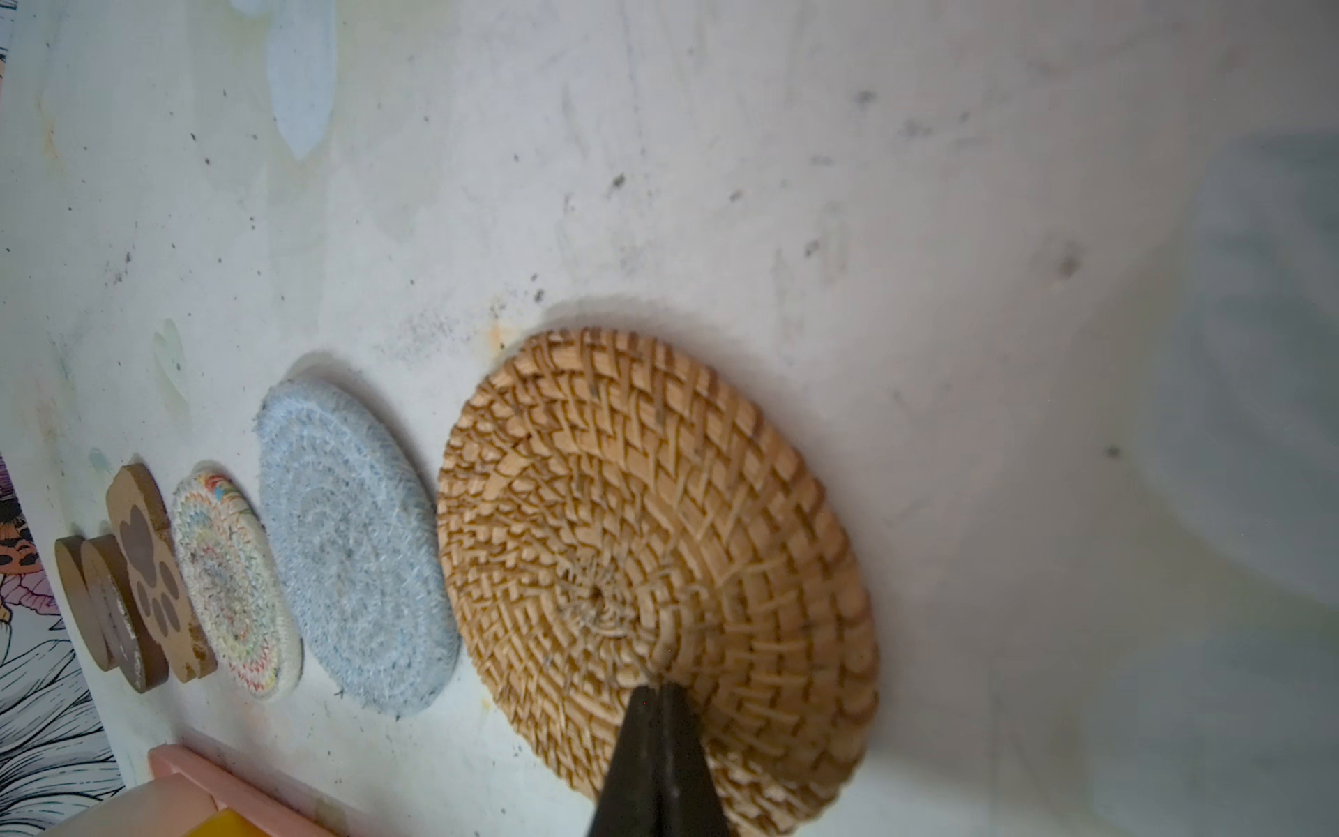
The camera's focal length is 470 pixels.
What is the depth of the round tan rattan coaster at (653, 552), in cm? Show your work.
Actual size ≈ 10.3 cm
Edge pixels: (475, 393), (839, 792)
Apparent size = √((839 − 475)² + (792 − 393)²) = 540 px
Distance from the camera = focal length × actual size / apparent size = 470 × 10.3 / 540 = 9.0 cm
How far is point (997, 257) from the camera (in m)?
0.06
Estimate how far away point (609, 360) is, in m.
0.09
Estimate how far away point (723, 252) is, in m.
0.08
